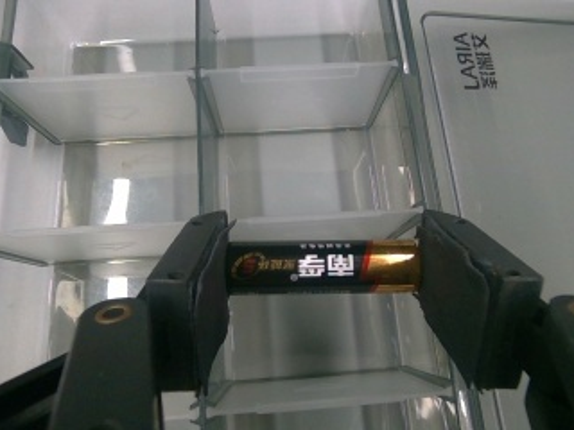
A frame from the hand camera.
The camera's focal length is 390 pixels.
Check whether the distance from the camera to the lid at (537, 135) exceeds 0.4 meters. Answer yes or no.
no

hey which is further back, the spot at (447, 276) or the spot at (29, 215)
spot at (29, 215)

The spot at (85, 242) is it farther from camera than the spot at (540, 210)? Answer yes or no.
no

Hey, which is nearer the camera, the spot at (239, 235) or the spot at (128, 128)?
spot at (239, 235)

